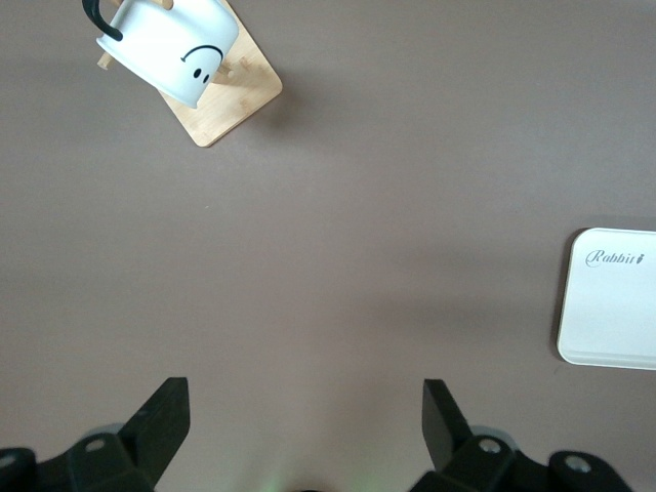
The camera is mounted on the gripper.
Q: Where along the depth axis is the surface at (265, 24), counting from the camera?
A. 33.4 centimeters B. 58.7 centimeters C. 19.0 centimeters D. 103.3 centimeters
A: B
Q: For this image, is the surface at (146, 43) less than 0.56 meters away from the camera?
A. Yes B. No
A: A
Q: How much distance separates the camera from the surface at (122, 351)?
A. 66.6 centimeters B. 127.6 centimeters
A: A
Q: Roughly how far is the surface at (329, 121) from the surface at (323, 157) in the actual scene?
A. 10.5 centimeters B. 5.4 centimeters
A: B
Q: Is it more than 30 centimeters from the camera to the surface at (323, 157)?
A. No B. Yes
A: B
